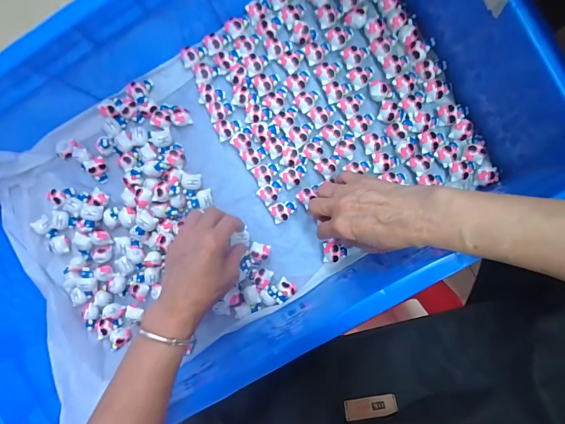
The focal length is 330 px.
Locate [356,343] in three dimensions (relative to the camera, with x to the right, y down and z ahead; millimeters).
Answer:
(95, 168, 417)

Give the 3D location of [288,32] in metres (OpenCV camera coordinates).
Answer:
(0.008, -0.233, 0.423)

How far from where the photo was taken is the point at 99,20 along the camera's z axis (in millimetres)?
317

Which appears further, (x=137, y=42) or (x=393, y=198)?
(x=137, y=42)

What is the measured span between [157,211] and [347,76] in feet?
0.998

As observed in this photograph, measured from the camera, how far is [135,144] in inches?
17.23

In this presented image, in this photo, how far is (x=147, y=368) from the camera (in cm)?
28.0

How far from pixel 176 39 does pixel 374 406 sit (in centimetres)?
50.9

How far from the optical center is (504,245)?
0.245 meters

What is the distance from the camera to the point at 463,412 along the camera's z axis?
12.96 inches

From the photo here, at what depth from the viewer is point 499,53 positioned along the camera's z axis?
360mm

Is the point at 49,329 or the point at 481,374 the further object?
the point at 49,329

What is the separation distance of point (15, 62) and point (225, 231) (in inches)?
10.19

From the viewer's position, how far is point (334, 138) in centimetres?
42.0

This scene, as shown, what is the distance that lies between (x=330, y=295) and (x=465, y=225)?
0.197 m

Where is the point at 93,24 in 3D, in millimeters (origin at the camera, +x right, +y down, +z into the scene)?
(-183, -182, 317)

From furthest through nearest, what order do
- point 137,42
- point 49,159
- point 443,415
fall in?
point 49,159, point 137,42, point 443,415

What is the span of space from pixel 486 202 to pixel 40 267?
542 mm

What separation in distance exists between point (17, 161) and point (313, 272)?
0.425 meters

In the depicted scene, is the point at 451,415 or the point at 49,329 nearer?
the point at 451,415

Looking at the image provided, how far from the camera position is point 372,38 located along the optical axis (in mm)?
411

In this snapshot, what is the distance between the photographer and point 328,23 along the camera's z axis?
0.412 m

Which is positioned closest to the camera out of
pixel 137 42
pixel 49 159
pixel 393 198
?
pixel 393 198
